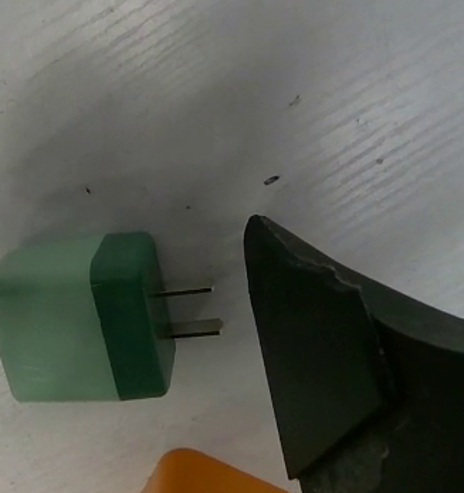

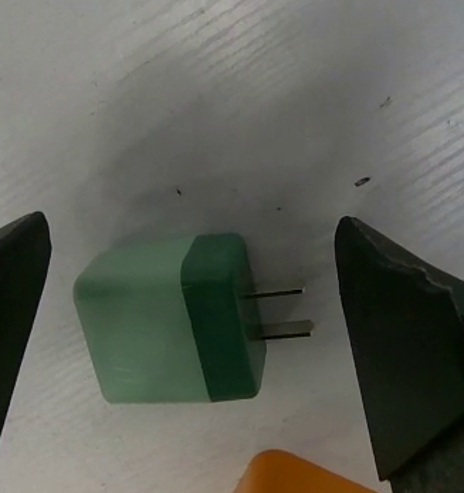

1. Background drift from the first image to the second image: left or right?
right
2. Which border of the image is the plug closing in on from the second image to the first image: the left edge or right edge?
left edge
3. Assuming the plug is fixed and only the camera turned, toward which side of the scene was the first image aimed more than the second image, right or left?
right
